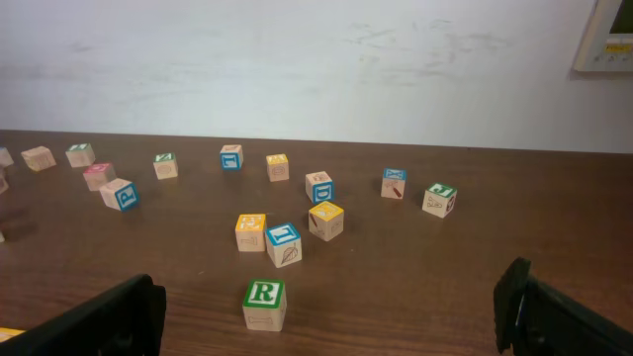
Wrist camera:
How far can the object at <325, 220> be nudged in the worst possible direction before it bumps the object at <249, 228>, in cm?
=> 5cm.
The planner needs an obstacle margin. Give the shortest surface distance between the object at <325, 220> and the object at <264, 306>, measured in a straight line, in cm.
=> 10cm.
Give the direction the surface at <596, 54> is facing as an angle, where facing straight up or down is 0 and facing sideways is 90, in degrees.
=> 90 deg.
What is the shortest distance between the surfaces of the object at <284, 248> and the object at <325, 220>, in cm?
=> 3cm.
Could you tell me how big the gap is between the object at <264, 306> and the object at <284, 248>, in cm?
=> 5cm.
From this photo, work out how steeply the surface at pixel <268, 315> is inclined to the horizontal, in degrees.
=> 89 deg.
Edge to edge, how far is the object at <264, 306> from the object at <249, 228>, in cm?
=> 7cm.
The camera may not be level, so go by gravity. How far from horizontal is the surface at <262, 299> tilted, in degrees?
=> 3 deg.
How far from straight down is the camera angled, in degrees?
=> 60 deg.
